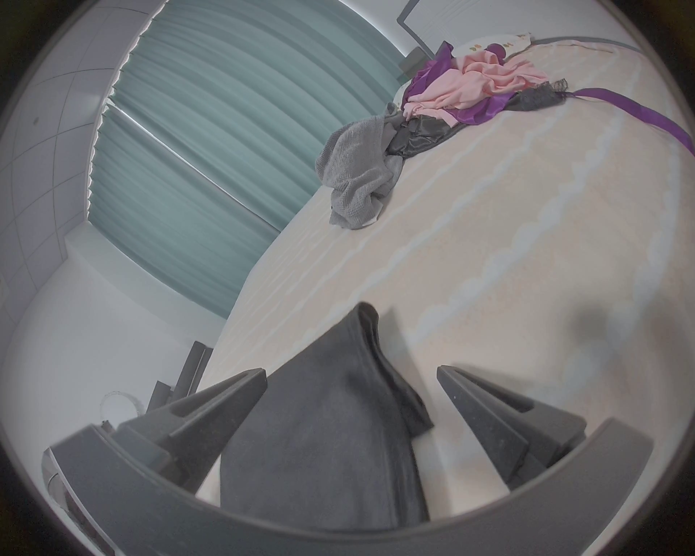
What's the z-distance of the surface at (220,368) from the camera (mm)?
around 500 mm

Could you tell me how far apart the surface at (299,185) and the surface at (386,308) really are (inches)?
around 59.2 in

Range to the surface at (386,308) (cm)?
around 15.4 cm

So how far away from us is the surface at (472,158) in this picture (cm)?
around 17.0 cm

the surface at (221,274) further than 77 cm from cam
yes

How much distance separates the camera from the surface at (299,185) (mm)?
around 1382 mm

